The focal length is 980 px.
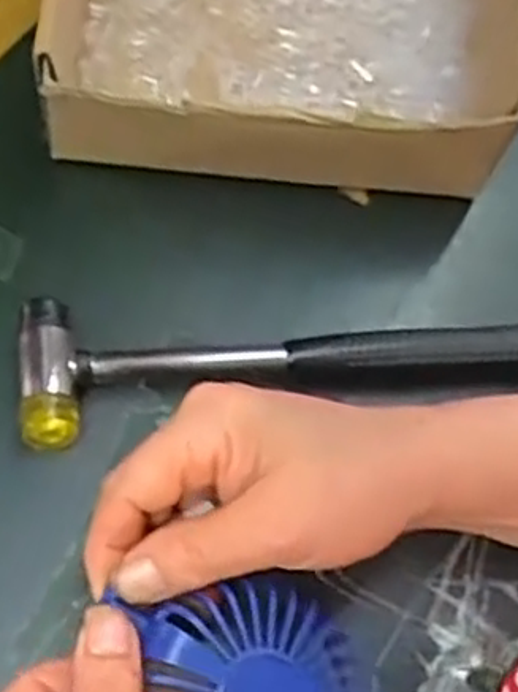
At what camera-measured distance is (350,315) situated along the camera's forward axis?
494 mm

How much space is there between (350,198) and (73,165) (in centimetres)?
13.1

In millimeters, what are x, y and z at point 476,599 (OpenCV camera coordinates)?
(86, 102, 398)

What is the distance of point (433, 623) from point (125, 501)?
0.14 m

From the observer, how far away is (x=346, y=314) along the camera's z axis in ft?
1.62

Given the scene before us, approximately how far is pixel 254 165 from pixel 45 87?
0.329ft

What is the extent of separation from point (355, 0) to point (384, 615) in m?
0.30

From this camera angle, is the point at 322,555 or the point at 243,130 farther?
the point at 243,130

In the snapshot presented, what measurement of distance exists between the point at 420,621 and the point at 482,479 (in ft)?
0.24

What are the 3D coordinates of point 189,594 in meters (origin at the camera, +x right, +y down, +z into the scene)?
(-0.023, 0.084, 0.326)

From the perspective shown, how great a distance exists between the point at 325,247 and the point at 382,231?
0.03 metres

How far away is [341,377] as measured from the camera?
1.390 ft

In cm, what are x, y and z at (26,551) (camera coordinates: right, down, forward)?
(-9.4, 8.3, 38.1)

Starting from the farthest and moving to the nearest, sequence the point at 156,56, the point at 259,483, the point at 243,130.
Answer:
1. the point at 156,56
2. the point at 243,130
3. the point at 259,483

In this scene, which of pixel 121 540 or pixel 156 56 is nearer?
pixel 121 540

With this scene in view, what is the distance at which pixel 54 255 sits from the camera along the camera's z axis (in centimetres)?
44.8

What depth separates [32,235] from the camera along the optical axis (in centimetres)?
43.7

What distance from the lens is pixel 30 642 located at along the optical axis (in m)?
0.37

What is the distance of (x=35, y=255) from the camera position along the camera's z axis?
0.44m

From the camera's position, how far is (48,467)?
1.286ft

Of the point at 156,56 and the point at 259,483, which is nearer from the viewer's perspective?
the point at 259,483

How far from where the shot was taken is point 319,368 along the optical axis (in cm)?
42.1

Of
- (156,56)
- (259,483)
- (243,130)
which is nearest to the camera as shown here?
(259,483)
